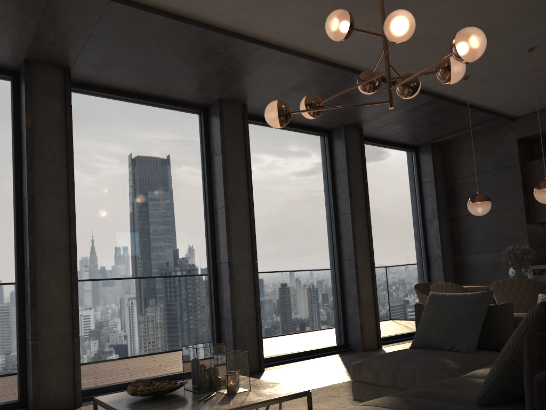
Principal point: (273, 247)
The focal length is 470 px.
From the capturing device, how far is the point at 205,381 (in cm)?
275

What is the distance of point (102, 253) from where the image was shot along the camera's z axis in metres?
4.57

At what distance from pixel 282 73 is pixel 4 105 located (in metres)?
2.59

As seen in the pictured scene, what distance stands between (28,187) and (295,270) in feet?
10.4

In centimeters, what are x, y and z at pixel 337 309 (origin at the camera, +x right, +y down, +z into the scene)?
(86, 82, 629)

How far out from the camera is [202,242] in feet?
17.1

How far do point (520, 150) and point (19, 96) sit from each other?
630 centimetres

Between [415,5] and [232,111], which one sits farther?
[232,111]

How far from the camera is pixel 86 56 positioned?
4092mm

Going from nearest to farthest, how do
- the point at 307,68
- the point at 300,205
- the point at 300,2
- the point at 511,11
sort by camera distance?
the point at 300,2, the point at 511,11, the point at 307,68, the point at 300,205

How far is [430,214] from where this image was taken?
24.4ft

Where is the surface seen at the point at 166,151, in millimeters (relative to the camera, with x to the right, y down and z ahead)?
(-1148, -1044, 5080)

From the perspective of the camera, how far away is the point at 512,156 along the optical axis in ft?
22.1

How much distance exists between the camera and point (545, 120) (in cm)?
636

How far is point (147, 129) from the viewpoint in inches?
196

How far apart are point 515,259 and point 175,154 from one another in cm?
367

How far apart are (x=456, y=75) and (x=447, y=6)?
1.12 m

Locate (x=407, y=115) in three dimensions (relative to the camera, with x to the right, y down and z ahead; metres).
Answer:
(1.75, -1.73, 6.12)

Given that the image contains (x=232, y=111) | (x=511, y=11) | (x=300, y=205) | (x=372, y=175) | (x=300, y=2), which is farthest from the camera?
(x=372, y=175)

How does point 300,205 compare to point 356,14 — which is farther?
point 300,205

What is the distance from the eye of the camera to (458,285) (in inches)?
171

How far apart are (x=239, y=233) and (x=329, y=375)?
1780mm
